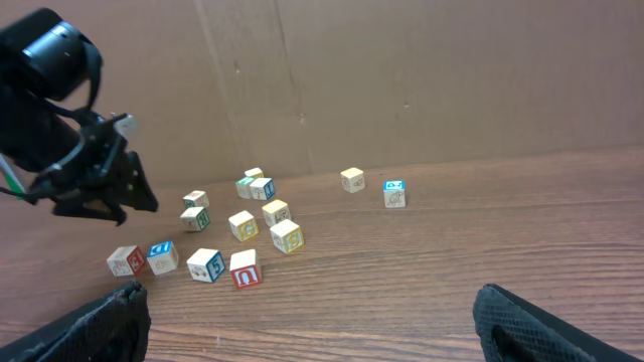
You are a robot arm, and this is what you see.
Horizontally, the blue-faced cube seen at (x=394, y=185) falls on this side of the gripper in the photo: right
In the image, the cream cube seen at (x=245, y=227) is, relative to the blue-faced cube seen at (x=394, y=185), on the left.
